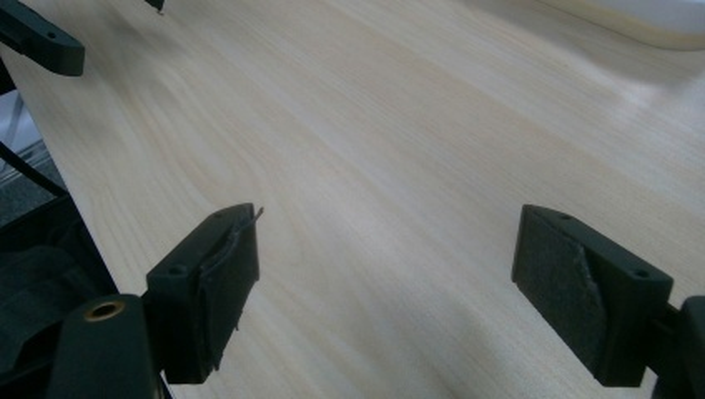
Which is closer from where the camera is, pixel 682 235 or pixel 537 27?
pixel 682 235

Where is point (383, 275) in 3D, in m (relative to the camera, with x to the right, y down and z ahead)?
(0.012, 0.030, 0.142)

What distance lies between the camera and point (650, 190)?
15.0cm

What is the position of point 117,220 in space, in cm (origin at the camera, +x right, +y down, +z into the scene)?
(-10.9, 1.0, 16.7)

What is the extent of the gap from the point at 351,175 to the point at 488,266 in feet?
0.232

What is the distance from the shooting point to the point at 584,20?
0.212 m

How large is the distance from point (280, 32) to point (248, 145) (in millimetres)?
96

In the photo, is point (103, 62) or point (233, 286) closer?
point (233, 286)

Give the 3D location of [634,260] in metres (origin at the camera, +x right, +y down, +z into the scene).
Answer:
(0.054, 0.012, 0.069)

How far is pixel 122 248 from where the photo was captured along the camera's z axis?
159 mm

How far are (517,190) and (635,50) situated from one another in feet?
0.392

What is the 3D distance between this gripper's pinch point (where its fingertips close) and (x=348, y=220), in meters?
0.045

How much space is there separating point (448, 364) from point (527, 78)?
0.152 metres

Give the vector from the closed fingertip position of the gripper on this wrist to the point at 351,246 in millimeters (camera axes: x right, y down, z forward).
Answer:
(-9, 13, 37)

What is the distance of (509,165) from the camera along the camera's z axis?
0.535 ft

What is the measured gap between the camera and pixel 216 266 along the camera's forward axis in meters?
0.070

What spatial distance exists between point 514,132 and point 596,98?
48 mm

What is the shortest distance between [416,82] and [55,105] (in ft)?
0.700

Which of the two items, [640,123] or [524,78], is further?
[524,78]

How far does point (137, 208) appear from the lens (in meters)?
0.170

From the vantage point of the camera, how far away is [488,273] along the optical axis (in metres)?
0.138

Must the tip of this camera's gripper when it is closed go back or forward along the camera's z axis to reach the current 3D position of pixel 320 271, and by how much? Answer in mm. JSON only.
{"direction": "forward", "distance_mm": 32}

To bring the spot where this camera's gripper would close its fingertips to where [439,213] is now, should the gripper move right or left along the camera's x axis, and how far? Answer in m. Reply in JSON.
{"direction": "right", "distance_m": 0.028}

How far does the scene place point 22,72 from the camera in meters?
0.235

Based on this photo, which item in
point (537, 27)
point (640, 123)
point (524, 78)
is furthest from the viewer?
point (537, 27)

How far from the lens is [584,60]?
0.640 feet

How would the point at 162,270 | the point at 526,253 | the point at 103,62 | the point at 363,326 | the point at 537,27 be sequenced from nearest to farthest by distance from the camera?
the point at 162,270 → the point at 526,253 → the point at 363,326 → the point at 537,27 → the point at 103,62
